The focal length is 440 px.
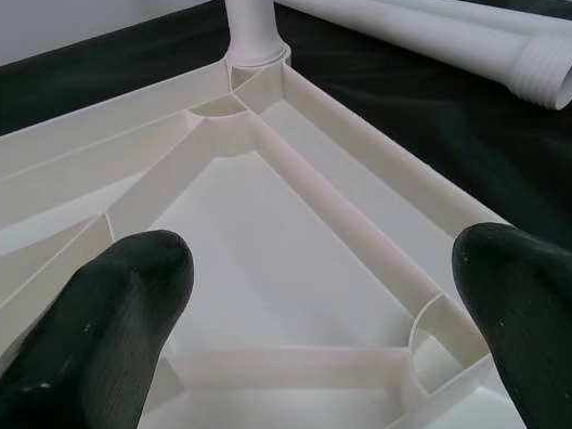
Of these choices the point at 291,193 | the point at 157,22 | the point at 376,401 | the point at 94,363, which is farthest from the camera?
the point at 157,22

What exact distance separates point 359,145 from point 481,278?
200 mm

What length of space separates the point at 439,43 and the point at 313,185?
0.181 meters

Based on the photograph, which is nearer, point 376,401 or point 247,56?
point 376,401

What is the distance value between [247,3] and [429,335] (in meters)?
0.239

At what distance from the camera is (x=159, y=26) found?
0.537 m

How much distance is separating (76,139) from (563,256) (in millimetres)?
287

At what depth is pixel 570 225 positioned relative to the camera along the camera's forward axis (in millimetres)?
234

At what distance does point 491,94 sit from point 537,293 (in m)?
0.307

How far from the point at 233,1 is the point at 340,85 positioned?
0.118 metres

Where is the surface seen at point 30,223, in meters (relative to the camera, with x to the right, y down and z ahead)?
(-0.161, 0.006, 0.278)

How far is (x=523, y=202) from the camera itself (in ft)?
0.821

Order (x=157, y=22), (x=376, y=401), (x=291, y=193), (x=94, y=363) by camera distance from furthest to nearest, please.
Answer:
(x=157, y=22)
(x=291, y=193)
(x=376, y=401)
(x=94, y=363)

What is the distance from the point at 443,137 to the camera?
11.96 inches

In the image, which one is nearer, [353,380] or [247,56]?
[353,380]

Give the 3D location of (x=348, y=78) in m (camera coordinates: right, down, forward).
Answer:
(0.054, -0.118, 0.383)

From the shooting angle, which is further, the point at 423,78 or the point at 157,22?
the point at 157,22

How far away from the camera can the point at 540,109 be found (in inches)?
12.32

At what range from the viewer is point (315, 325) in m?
0.210

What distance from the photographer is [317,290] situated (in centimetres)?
22.8

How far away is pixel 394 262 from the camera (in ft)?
0.700

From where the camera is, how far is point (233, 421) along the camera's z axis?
179mm

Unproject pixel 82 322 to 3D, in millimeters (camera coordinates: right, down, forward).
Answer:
(-29, 15, 62)
